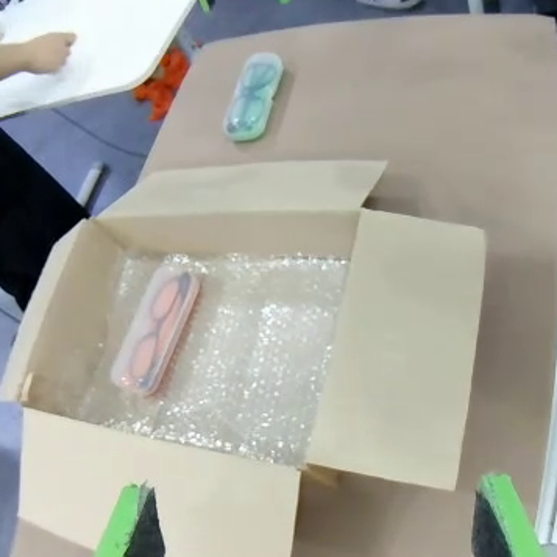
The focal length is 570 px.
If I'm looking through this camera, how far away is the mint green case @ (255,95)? Estimated at 30.2 inches.
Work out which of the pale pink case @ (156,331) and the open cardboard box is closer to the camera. The open cardboard box, I think.
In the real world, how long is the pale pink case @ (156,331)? I'd say 6.1 inches.
